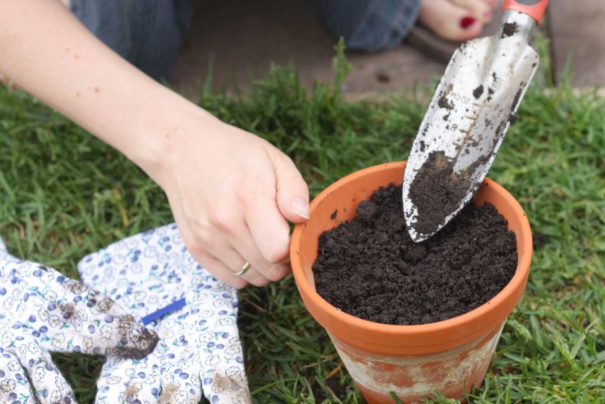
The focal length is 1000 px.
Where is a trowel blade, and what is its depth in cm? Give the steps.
Location: (466, 124)
Edges: (412, 239), (523, 13)
Size in the image = sqrt((523 - 412)**2 + (239 - 13)**2) = 252 px
Real size ~ 17.5 cm
Depth = focal length * real size / size in the image = 1000 * 17.5 / 252 = 69.4 cm
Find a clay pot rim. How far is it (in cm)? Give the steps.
Location: (413, 328)
Edges: (291, 266), (527, 270)
Size in the image = sqrt((527 - 291)**2 + (270 - 266)**2) = 236 px
Real size ~ 14.5 cm
Depth = focal length * real size / size in the image = 1000 * 14.5 / 236 = 61.4 cm
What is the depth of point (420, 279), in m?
0.655
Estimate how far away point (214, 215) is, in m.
0.663
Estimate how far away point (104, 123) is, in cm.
73.1
